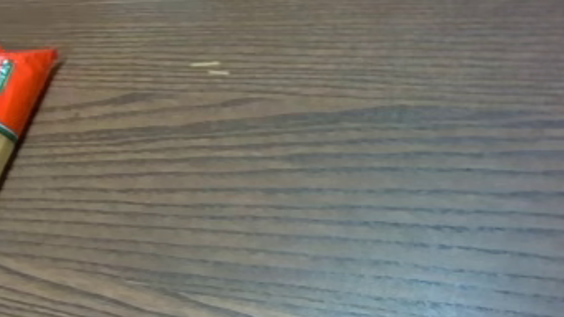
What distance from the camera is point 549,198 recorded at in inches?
10.51

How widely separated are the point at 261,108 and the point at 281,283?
10.5 cm

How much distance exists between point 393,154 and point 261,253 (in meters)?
0.086

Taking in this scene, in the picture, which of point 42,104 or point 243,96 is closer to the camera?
point 243,96

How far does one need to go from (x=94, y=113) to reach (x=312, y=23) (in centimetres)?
14.9

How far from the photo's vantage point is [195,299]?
27.3 cm

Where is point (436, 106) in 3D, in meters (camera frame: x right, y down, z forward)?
(0.079, -0.027, 0.299)

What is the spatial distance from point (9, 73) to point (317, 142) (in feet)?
0.665

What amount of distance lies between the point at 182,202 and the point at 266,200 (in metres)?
0.049

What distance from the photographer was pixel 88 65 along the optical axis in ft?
1.181

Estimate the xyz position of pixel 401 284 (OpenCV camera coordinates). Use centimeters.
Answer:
(5.5, 6.0, 26.0)

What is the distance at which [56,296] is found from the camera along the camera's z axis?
11.29 inches

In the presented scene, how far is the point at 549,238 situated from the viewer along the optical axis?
0.259 metres

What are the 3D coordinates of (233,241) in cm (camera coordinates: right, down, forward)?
(-2.6, 4.5, 28.4)

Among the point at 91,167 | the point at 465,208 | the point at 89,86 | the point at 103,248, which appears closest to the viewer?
the point at 465,208

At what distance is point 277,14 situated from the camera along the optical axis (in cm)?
34.7

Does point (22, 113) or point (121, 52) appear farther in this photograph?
point (121, 52)

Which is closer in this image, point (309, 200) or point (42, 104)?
point (309, 200)

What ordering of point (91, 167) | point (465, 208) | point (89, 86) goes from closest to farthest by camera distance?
point (465, 208), point (91, 167), point (89, 86)

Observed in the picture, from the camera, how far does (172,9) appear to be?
0.368m

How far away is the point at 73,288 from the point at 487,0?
0.282m

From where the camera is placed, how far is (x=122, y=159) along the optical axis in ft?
1.051

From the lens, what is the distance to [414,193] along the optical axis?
27.9 centimetres
